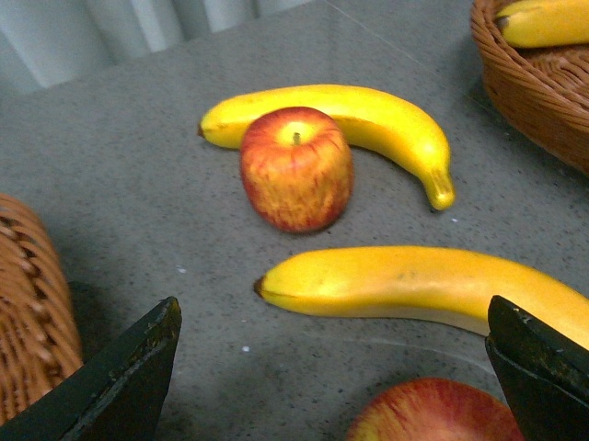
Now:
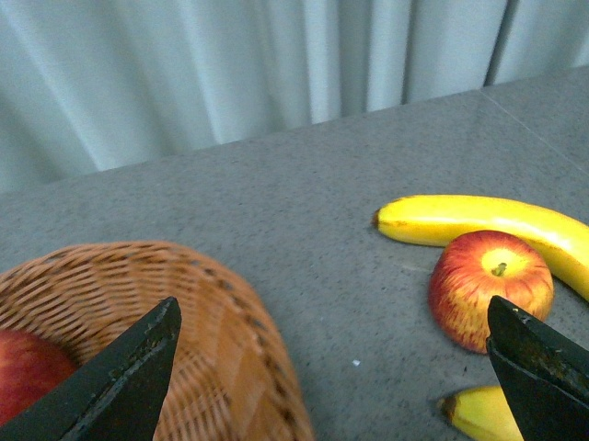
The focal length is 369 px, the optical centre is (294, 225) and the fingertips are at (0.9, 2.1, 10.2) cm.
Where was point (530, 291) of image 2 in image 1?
[316, 152]
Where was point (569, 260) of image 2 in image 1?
[378, 130]
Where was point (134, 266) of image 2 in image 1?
out of view
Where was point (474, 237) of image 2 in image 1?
[271, 116]
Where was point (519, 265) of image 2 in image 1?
[311, 131]
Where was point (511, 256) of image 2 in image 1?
[304, 126]
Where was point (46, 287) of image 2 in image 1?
out of view
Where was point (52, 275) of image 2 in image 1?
out of view
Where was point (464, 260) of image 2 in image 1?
[257, 137]
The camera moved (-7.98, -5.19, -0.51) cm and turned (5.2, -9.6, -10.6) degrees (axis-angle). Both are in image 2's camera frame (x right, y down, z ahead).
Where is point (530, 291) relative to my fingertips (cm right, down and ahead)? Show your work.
Same point in image 1: (316, 152)
Lens distortion: small
Without the rotation = (316, 152) rotated by (-5.2, 9.6, 10.6) degrees = (389, 196)
Disparity in x = 389 - 530 = -141 px
Pixels from centre = 389 - 294 = 95 px
Depth = (focal length · move right - pixels from centre · move ahead) / disparity = (369 · (-7.98) - 95 · (-0.51)) / (-141) = (-2944.62 - (-48.45)) / (-141) = -2896.17 / (-141) = 20.5 cm
Right of the camera ≈ 13.3 cm
Down from the camera ≈ 3.7 cm
Offset = (right, down, depth) - fingertips = (13.3, 3.7, 20.5) - (0.9, 2.1, 10.2) = (12.4, 1.6, 10.3) cm
Between the fingers? no
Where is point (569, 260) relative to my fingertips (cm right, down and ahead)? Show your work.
Same point in image 1: (378, 130)
Lens distortion: small
Without the rotation = (378, 130) rotated by (-5.2, 9.6, 10.6) degrees = (458, 184)
Disparity in x = 458 - 569 = -111 px
Pixels from centre = 458 - 294 = 164 px
Depth = (focal length · move right - pixels from centre · move ahead) / disparity = (369 · (-7.98) - 164 · (-0.51)) / (-111) = (-2944.62 - (-83.64)) / (-111) = -2860.98 / (-111) = 25.8 cm
Right of the camera ≈ 19.5 cm
Down from the camera ≈ 2.4 cm
Offset = (right, down, depth) - fingertips = (19.5, 2.4, 25.8) - (0.9, 2.1, 10.2) = (18.6, 0.3, 15.6) cm
Between the fingers? no
